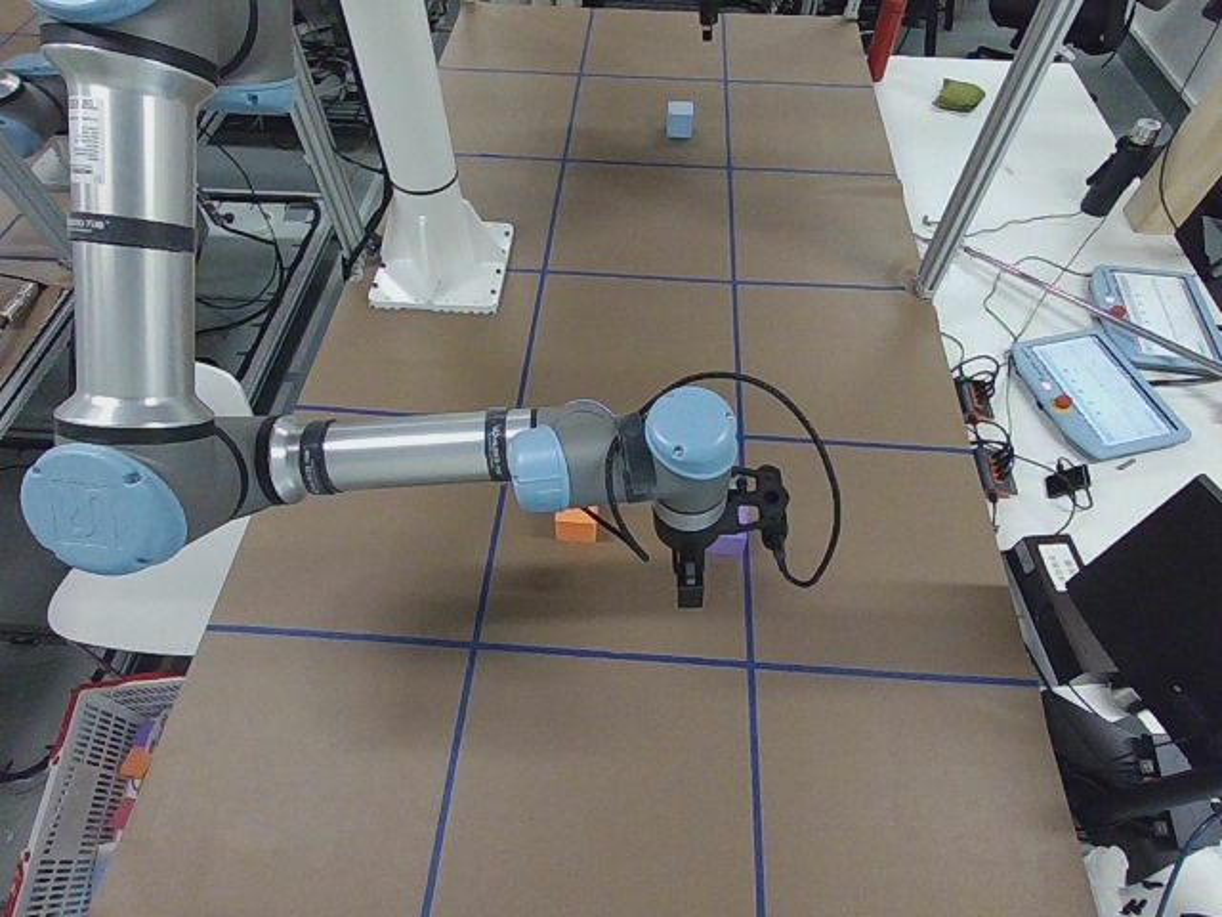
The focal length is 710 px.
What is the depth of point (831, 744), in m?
0.947
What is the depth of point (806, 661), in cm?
100.9
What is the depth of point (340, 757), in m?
0.934
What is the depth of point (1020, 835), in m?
0.883
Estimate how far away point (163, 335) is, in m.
0.576
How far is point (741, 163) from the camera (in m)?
1.711
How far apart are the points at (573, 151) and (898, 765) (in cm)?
147.6
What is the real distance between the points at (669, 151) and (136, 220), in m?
1.406
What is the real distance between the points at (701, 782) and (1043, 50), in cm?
114.2
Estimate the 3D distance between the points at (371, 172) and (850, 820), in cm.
131.2
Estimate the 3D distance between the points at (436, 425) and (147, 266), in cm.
27.8
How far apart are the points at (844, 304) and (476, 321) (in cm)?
74.4
